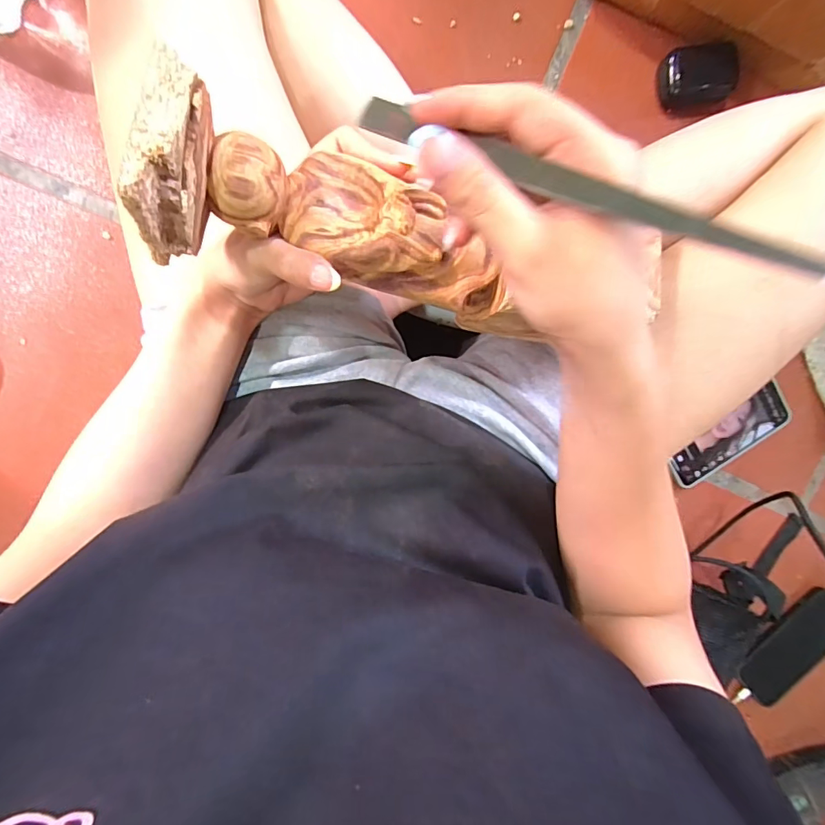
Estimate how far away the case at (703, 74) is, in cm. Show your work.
Endpoints: (655, 77), (739, 77)
Physical span ≈ 8.8 cm
Span in the image = 739 − 655 = 84 px
Focal length ≈ 440 px
Distance = focal length × physical span ÷ span in the image = 440 × 8.8 ÷ 84 = 46.1 cm
